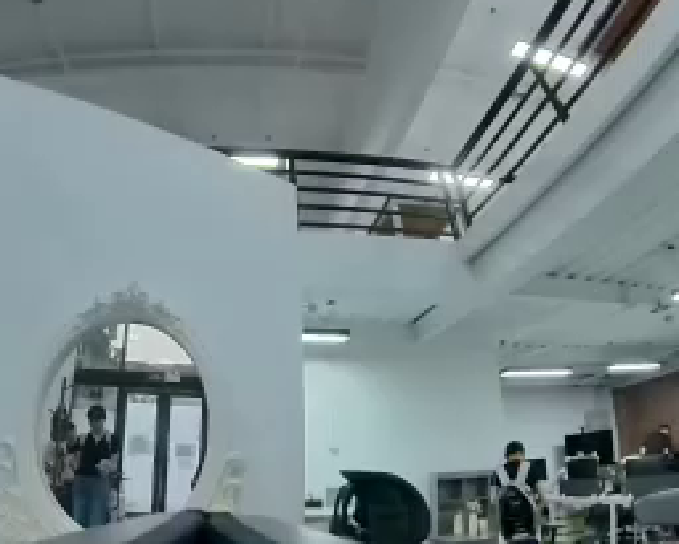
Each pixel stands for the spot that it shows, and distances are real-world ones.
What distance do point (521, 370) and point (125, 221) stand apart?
5.23 m

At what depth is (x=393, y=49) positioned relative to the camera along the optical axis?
479.7 cm

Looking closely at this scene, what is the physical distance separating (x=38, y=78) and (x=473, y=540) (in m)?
7.16

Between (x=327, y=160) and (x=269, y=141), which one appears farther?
(x=269, y=141)

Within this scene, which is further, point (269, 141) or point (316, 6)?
point (269, 141)

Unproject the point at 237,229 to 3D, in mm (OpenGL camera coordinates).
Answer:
(-304, 134, -1202)

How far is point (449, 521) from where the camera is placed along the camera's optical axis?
3.53m

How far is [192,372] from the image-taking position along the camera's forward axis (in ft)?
3.17

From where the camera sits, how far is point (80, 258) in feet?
3.28

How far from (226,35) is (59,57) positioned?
2115 mm

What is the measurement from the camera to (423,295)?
356.1cm

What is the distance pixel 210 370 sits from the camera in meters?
0.96

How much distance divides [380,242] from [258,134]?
3.35m

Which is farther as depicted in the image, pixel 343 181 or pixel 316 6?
pixel 316 6

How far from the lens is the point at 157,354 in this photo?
966 mm

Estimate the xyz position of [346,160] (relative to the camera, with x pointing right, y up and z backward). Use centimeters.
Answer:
(8.0, 97.6, -361.0)

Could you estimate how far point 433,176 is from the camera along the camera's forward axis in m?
3.99

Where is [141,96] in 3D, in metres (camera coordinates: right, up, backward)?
(-2.465, 2.442, -4.737)

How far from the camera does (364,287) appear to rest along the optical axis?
10.962 ft

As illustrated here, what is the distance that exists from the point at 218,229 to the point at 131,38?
443.6 centimetres

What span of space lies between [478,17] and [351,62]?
64.90 inches

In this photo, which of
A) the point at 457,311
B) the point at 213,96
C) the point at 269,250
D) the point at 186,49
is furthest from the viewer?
the point at 213,96

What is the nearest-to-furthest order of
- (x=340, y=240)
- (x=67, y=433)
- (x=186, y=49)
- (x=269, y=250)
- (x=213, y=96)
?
1. (x=67, y=433)
2. (x=269, y=250)
3. (x=340, y=240)
4. (x=186, y=49)
5. (x=213, y=96)
